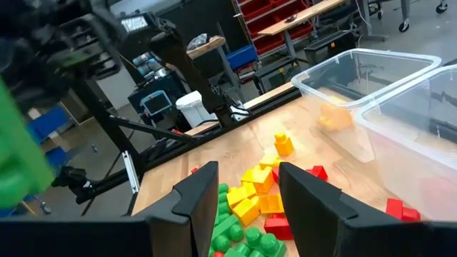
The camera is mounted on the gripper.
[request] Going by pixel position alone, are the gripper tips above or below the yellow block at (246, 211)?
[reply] above
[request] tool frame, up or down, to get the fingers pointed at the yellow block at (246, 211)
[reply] down
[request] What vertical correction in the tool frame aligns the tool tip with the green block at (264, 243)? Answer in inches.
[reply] down: 9.6
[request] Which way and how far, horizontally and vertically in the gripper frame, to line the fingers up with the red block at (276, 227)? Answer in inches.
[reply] right: 2.7, down: 9.3
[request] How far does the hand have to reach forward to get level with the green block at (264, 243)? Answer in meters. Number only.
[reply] 0.186
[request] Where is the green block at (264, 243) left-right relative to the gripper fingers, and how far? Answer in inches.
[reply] right: 1.8
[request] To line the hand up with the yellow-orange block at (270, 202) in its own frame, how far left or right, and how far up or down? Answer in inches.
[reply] right: 2.7, down: 9.2
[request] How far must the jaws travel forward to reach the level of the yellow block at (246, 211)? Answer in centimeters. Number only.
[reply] 26.5
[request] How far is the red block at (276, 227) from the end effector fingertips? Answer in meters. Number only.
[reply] 0.325
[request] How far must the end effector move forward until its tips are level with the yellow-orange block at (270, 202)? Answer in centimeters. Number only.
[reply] 27.2
